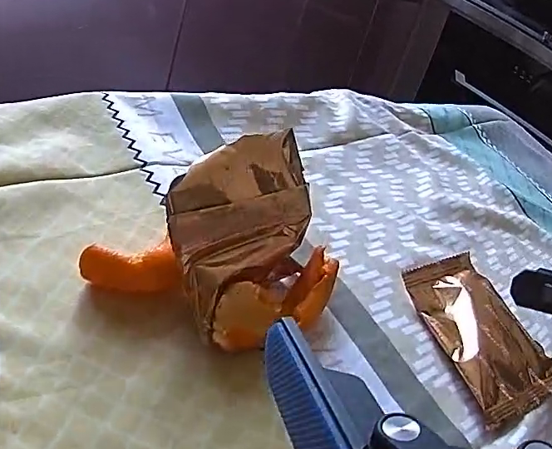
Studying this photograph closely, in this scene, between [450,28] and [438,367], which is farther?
[450,28]

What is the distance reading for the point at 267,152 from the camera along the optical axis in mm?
236

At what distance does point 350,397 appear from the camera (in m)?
0.098

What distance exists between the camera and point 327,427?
8.9 cm

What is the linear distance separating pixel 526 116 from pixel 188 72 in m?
1.118

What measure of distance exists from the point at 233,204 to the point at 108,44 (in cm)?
49.1

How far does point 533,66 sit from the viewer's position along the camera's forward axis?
1.342m

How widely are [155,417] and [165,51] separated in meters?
0.624

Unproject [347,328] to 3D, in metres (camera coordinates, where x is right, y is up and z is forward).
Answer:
(0.038, -0.052, 0.257)

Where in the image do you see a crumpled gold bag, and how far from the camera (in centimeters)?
[239,226], 21.8 centimeters

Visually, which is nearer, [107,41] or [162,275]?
[162,275]

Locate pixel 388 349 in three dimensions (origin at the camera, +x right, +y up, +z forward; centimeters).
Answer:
(6.0, -6.3, 25.6)

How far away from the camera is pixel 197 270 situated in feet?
0.675

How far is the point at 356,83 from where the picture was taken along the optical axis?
4.395 ft

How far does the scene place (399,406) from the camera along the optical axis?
23.0 centimetres

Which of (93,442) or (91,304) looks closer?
(93,442)

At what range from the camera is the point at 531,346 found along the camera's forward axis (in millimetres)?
279

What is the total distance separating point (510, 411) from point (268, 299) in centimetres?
15.2
